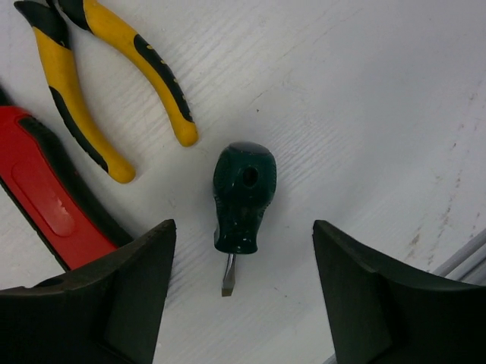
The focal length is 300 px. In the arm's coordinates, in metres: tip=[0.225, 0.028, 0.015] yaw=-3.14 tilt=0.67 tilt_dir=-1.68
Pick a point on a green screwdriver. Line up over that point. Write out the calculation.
Green screwdriver: pixel (245, 171)
Spot straight below the gripper: (241, 227)
Gap right in the image ≈ 0.002 m
Gap up in the image ≈ 0.030 m
Image right, in the arm's axes = (cos(yaw), sin(yaw)) = (cos(-3.14), sin(-3.14)) = (-1.000, -0.002)
Image up, in the arm's axes = (-sin(yaw), cos(yaw)) = (0.002, -1.000)
Move = gap right × image right + gap up × image up = 0.002 × (-1.000, -0.002) + 0.030 × (0.002, -1.000) = (-0.002, -0.030) m
New position = tip + move = (0.225, 0.028) + (-0.002, -0.030) = (0.223, -0.002) m
Length of the move = √((-0.002)² + (-0.030)²) = 0.030 m
Already lined up (within 0.02 m)? 0.030 ≥ 0.02, so no
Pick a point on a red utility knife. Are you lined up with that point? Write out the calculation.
Red utility knife: pixel (39, 177)
Spot straight below the gripper: (241, 227)
Gap right in the image ≈ -0.100 m
Gap up in the image ≈ 0.027 m
Image right, in the arm's axes = (cos(yaw), sin(yaw)) = (cos(-3.14), sin(-3.14)) = (-1.000, -0.002)
Image up, in the arm's axes = (-sin(yaw), cos(yaw)) = (0.002, -1.000)
Move = gap right × image right + gap up × image up = -0.100 × (-1.000, -0.002) + 0.027 × (0.002, -1.000) = (0.100, -0.027) m
New position = tip + move = (0.225, 0.028) + (0.100, -0.027) = (0.325, 0.001) m
Length of the move = √(0.100² + (-0.027)²) = 0.104 m
Lined up (within 0.02 m)? 0.104 ≥ 0.02, so no
